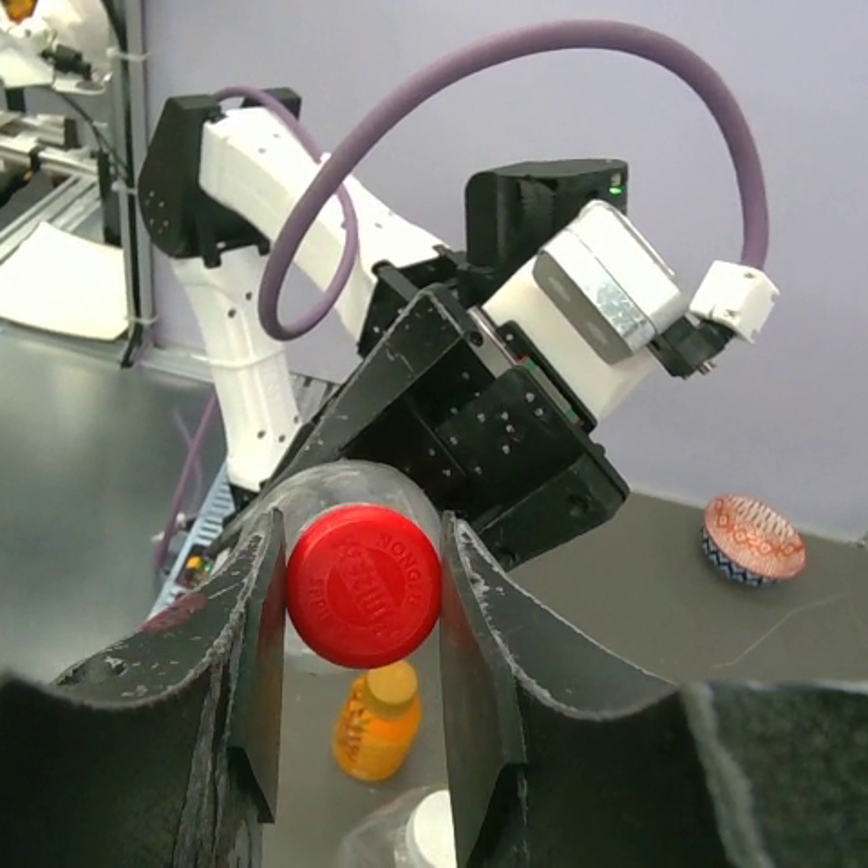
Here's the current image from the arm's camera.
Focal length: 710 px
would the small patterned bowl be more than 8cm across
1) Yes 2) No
1) Yes
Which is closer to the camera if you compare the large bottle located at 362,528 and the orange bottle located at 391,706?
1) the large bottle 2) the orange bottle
2) the orange bottle
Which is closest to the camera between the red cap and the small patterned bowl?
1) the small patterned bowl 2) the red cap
2) the red cap
